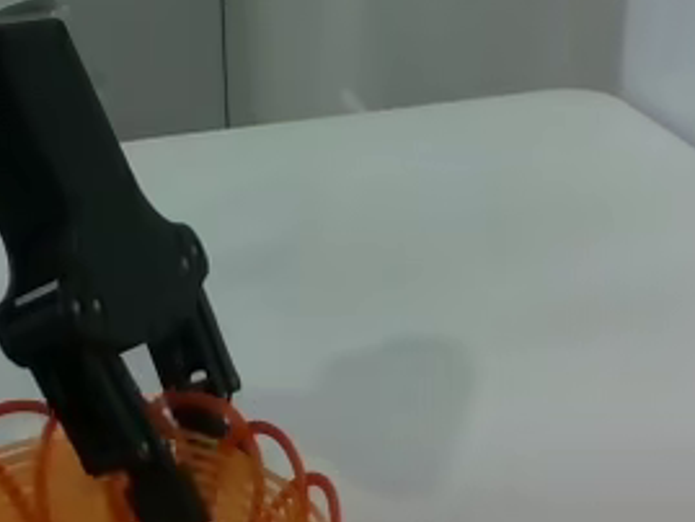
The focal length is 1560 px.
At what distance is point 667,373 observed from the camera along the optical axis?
1.951ft

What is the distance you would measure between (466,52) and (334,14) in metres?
0.34

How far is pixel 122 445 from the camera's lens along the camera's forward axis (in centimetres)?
37.7

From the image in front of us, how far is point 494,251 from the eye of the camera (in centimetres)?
68.1

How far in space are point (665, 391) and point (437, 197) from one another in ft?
0.60

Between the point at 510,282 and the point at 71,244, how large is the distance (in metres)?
0.32

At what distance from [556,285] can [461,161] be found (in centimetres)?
13.5

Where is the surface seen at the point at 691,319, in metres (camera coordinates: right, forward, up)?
(0.135, 0.633, -0.023)

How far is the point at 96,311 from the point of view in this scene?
36.7cm

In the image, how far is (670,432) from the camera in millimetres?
558

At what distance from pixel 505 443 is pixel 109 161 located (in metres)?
0.22

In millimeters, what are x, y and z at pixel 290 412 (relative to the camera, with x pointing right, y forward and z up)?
(-20, 561, -54)

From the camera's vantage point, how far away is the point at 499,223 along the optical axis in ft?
2.32

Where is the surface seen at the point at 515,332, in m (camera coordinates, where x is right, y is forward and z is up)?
(0.065, 0.620, -0.028)

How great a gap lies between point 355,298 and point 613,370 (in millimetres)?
108

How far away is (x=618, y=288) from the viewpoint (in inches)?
25.75

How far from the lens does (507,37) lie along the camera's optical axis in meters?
1.21

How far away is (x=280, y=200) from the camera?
2.378ft
